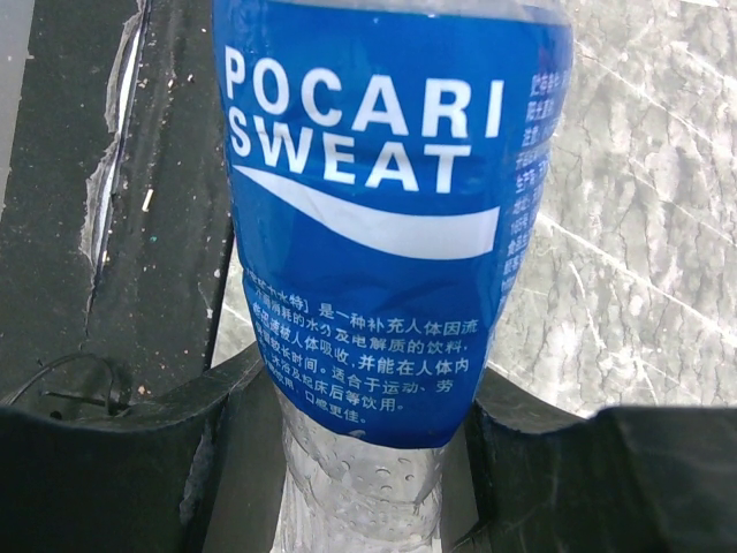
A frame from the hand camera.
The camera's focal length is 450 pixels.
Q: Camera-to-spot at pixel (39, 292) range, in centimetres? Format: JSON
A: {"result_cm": 22.8}
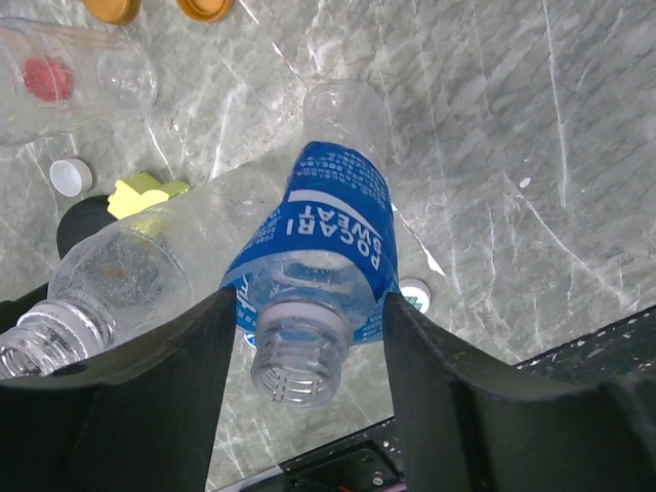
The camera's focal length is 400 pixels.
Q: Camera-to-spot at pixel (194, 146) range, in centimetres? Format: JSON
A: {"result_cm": 31.8}
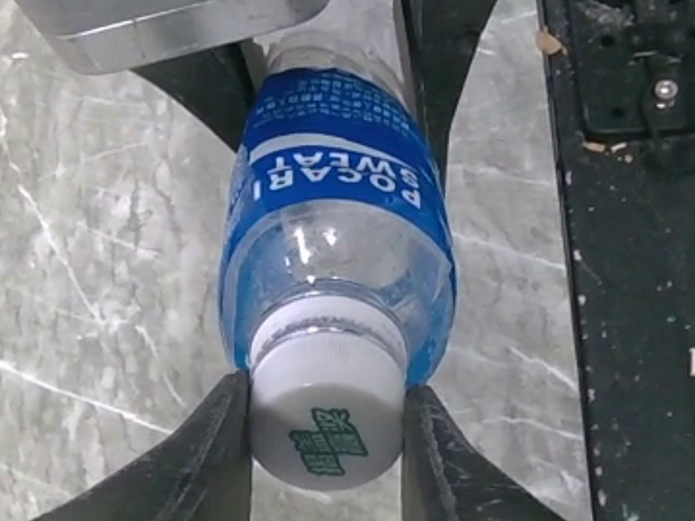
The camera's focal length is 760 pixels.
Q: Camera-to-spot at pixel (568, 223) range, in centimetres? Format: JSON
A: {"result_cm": 33.7}
